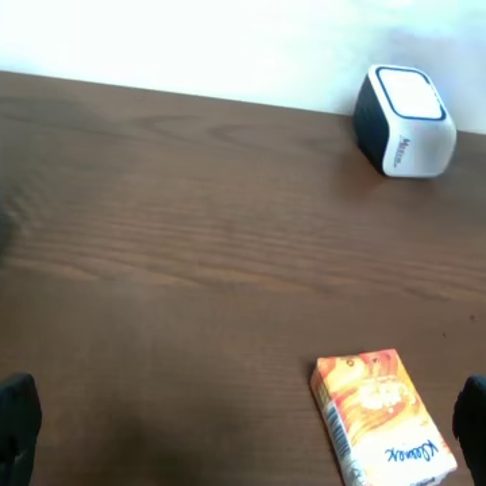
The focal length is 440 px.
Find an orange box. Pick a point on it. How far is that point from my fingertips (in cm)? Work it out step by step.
Where the fingertips would meet: pixel (239, 399), depth ≈ 9.5 cm
Orange box: pixel (384, 415), depth ≈ 24.6 cm
Ahead = object depth - fingertip depth = 24.6 - 9.5 = 15.1 cm
Right of the fingertips ≈ 8.0 cm
Down from the fingertips ≈ 6.3 cm
Total distance = sqrt(ahead^2 + right^2 + down^2) = sqrt(15.1^2 + 8.0^2 + 6.3^2) = 18.2 cm
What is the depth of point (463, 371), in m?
0.313
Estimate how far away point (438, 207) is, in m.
0.481
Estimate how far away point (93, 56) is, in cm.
54.3
